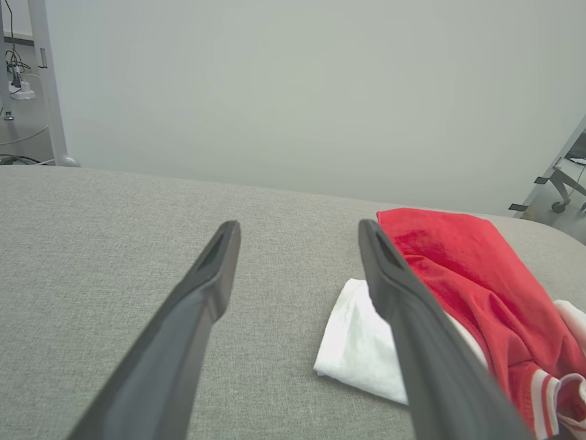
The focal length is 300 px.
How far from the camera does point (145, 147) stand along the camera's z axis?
62.2 centimetres

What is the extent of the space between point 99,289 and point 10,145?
1.242 metres

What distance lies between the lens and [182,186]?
40.0cm

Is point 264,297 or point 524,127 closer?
point 264,297

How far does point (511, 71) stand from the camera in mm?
621

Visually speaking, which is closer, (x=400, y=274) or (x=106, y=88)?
(x=400, y=274)

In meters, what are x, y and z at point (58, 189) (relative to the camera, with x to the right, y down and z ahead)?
(-0.276, -0.036, 0.337)

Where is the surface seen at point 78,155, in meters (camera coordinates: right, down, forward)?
(-0.460, -0.138, 0.614)

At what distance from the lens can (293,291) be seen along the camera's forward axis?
0.282m

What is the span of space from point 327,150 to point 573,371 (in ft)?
1.802

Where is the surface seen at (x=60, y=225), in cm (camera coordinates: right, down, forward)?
(-23.2, 0.6, 28.6)

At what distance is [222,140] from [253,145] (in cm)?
6.6

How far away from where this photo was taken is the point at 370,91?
61.0cm

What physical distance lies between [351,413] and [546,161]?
0.893 metres

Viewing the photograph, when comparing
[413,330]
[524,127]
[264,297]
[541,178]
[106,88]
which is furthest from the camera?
[541,178]

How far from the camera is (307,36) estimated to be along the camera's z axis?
0.535m

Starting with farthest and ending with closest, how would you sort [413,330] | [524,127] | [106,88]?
[524,127], [106,88], [413,330]

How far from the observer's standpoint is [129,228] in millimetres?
302

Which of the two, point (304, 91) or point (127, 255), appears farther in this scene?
point (304, 91)

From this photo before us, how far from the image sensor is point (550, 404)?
0.652ft

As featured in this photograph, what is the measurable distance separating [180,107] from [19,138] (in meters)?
0.988

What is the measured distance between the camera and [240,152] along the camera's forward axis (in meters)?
0.655

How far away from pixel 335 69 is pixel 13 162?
998mm
